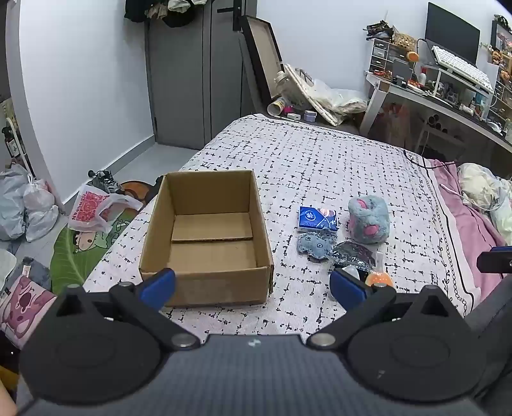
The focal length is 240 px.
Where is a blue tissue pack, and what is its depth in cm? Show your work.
Pixel: (312, 218)
Edge pixels: (298, 219), (336, 220)
Size in pixels = √((336 - 298)² + (220 - 219)²) = 38 px
Actual size ≈ 7.0 cm
Distance from the camera = focal length × actual size / size in pixels = 240 × 7.0 / 38 = 44.2 cm
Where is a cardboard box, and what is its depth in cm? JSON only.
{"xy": [207, 231], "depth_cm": 40.5}
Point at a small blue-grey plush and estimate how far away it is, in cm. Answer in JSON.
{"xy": [317, 244], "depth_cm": 37.7}
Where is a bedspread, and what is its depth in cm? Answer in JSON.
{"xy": [301, 164], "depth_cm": 60.2}
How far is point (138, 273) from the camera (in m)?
0.322
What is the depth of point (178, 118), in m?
1.509
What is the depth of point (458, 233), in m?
0.421
